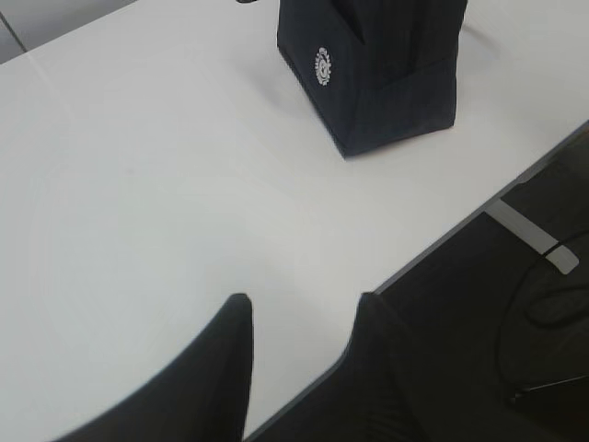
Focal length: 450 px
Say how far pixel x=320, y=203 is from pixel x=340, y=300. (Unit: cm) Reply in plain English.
Straight-line distance, pixel x=320, y=203 to pixel x=340, y=300: 10.3cm.
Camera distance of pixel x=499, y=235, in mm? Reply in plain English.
Along the camera's viewing axis, pixel x=499, y=235 is 1211mm out.
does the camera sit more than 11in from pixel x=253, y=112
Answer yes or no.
Yes
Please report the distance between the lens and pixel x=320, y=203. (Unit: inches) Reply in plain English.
Relative to the camera, pixel x=320, y=203 sits at a depth of 17.6in.
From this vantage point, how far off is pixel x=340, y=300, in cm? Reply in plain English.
The distance between the lens and pixel x=340, y=300 is 38.5cm.
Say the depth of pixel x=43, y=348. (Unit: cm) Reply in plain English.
The range from the camera to pixel x=43, y=348 is 38.6cm.
